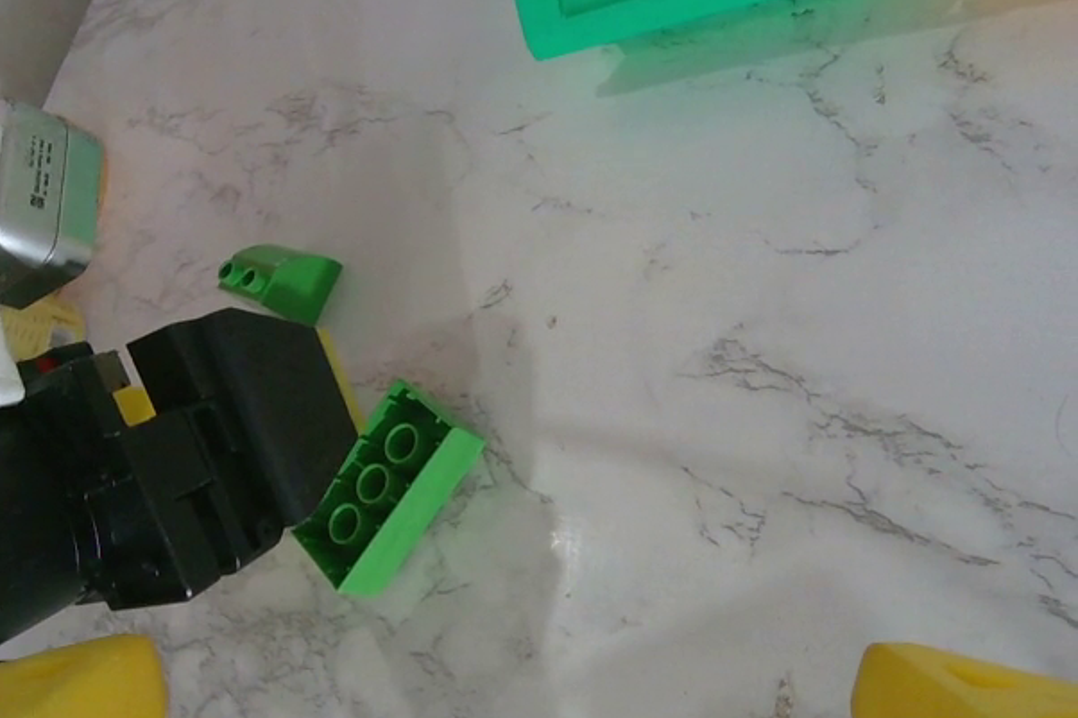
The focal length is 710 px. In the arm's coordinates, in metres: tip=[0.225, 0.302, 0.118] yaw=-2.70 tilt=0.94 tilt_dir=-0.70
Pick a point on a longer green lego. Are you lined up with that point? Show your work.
Longer green lego: pixel (410, 455)
Spot straight below the gripper: (720, 688)
Gap right in the picture ~ -0.081 m
Gap up in the picture ~ 0.068 m
Picture right, in the arm's axes = (cos(yaw), sin(yaw)) = (cos(-2.70), sin(-2.70)) = (-0.904, -0.427)
Picture up, in the arm's axes = (-sin(yaw), cos(yaw)) = (0.427, -0.904)
Move = gap right * picture right + gap up * picture up = -0.081 * (-0.904, -0.427) + 0.068 * (0.427, -0.904) = (0.102, -0.027) m
New position = tip + move = (0.225, 0.302) + (0.102, -0.027) = (0.327, 0.275) m
Length of the move = sqrt(0.102**2 + (-0.027)**2) = 0.106 m
Lined up (within 0.02 m)? 0.106 >= 0.02, so no
